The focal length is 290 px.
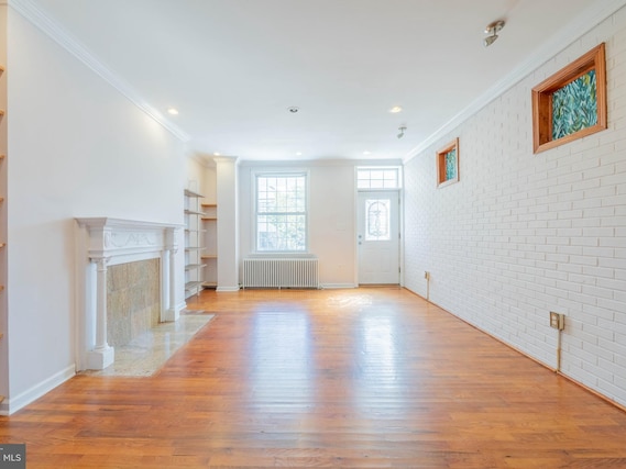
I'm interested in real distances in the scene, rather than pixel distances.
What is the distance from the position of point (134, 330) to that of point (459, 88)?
4453 mm

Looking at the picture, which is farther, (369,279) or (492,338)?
(369,279)

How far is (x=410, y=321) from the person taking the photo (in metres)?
3.95

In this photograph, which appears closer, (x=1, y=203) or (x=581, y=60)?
(x=1, y=203)

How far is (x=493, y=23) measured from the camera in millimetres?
2236

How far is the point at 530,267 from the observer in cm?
276

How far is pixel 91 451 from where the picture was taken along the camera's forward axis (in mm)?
1538

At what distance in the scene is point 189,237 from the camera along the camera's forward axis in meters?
5.36

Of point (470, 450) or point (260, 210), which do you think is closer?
point (470, 450)

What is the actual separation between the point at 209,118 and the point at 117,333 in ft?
9.25

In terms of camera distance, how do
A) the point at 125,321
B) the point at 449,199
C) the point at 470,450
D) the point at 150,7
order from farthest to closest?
the point at 449,199 > the point at 125,321 > the point at 150,7 > the point at 470,450

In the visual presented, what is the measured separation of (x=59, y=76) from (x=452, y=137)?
4461 millimetres

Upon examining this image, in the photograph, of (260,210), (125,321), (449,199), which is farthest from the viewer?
(260,210)

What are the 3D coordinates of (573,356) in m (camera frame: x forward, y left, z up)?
(2.37, -2.02, -0.95)

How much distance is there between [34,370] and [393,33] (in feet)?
11.9

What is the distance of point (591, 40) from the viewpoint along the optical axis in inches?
86.8

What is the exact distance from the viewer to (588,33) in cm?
222

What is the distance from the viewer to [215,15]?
6.80 feet

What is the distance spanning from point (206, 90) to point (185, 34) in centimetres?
90

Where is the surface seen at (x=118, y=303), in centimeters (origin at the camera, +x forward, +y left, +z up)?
(293, 200, -71)

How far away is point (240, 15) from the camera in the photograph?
208cm

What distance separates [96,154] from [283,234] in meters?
4.11

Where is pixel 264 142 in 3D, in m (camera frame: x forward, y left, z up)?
(4.97, 0.84, 1.58)
